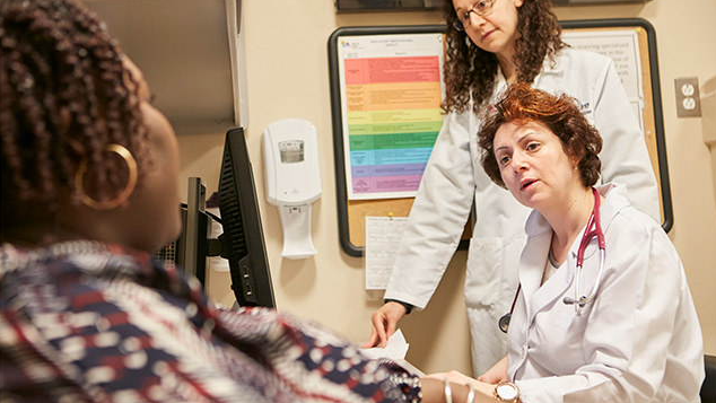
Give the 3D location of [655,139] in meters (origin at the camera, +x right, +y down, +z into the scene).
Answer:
(1.00, -0.21, 2.04)

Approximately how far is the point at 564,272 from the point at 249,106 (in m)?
1.17

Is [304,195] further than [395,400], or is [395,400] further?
[304,195]

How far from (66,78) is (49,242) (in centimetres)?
12

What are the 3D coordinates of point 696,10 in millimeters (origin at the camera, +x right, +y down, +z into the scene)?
(1170, -660, 2095)

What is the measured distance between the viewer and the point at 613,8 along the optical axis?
209cm

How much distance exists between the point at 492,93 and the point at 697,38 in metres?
0.83

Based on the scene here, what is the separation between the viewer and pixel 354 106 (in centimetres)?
199

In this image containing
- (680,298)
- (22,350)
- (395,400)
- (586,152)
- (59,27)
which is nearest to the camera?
(22,350)

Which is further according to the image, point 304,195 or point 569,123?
point 304,195

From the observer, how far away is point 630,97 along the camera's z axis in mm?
2027

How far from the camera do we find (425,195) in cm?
189

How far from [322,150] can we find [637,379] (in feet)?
4.06

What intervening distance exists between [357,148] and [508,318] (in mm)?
812

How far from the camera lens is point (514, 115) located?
1313 mm

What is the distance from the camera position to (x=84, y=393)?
1.17ft

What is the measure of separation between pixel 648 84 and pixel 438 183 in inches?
32.7

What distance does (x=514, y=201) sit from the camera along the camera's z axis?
173cm

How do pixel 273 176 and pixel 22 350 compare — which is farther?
pixel 273 176

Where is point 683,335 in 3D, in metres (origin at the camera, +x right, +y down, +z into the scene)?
(0.60, 0.25, 1.11)

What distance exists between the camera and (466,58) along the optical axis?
1904mm

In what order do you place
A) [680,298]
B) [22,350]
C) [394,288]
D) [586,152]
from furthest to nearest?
[394,288] > [586,152] > [680,298] > [22,350]

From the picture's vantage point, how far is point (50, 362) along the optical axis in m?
0.35
